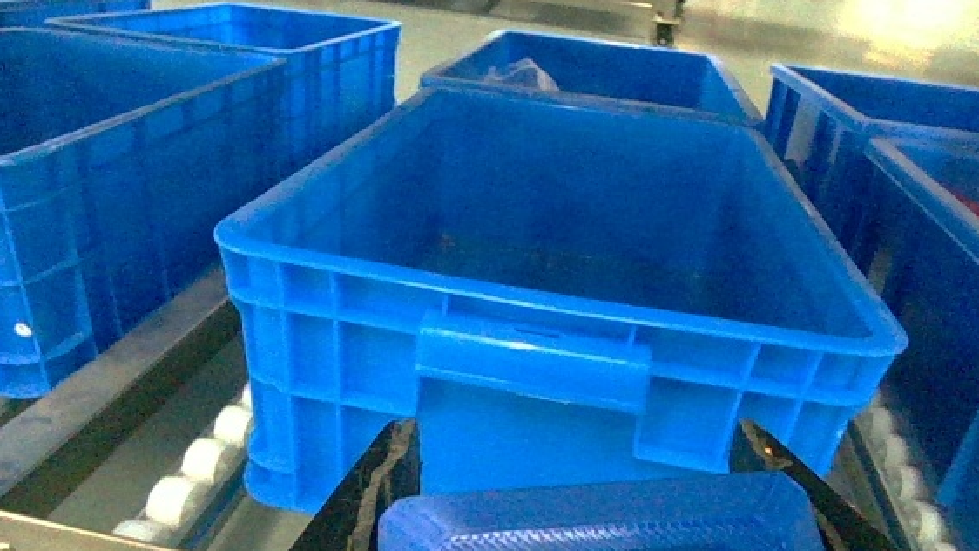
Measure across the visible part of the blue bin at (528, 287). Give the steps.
Real size ≈ 31.6 cm
Opposite edges: (241, 308), (849, 264)
Apparent size = sqrt((849 - 241)^2 + (308 - 264)^2) = 610 px
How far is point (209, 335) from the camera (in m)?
0.54
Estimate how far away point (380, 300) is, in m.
0.32
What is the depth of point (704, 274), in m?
0.71
